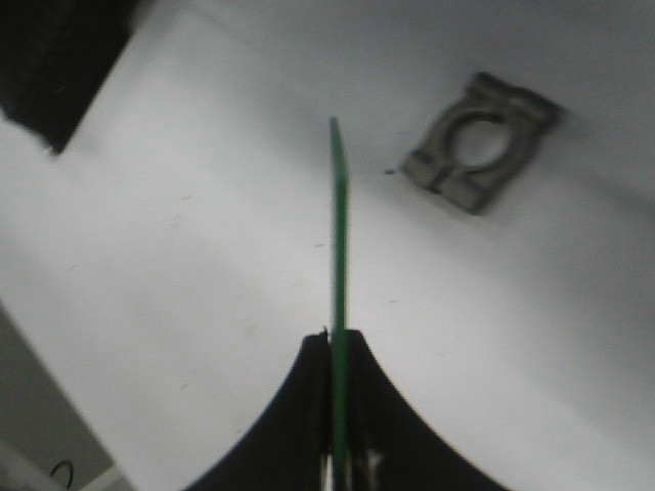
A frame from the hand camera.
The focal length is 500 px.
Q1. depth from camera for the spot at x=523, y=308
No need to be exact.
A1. 20 cm.

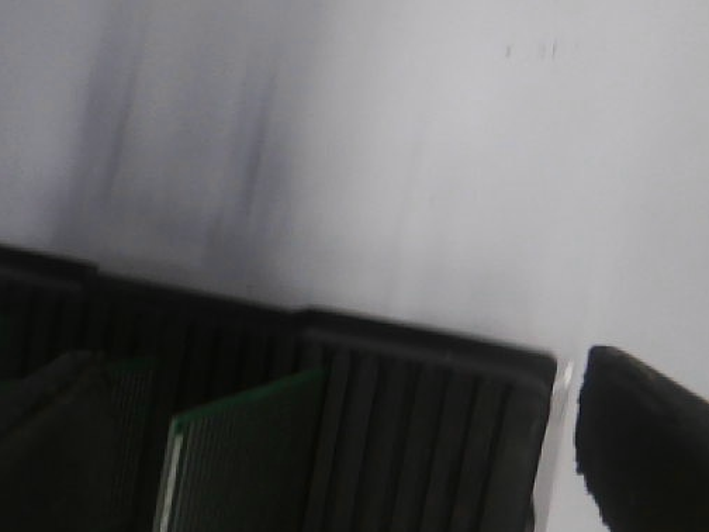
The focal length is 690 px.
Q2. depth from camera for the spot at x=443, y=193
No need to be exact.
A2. 27 cm.

